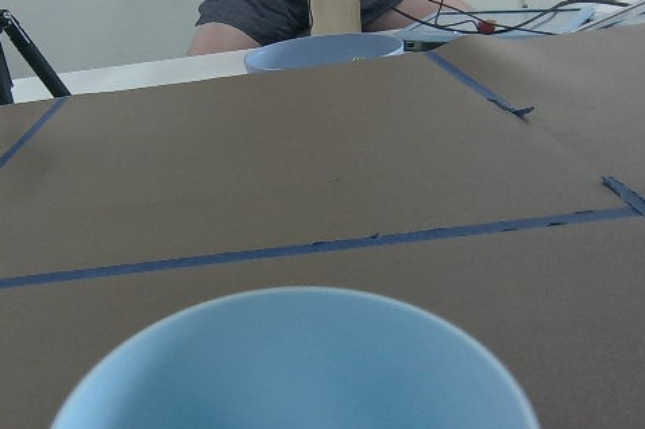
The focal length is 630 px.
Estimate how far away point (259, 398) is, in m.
0.17
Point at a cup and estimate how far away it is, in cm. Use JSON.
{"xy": [284, 405], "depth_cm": 17.5}
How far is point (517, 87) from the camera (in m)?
0.52
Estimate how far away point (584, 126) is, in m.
0.42
